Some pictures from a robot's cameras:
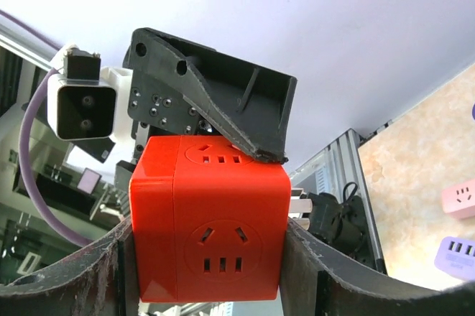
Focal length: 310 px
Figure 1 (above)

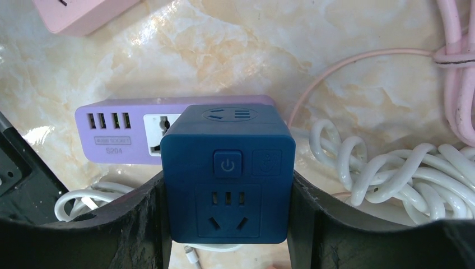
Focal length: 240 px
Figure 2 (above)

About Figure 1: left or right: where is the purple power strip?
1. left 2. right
2
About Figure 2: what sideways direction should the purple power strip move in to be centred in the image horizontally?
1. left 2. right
2
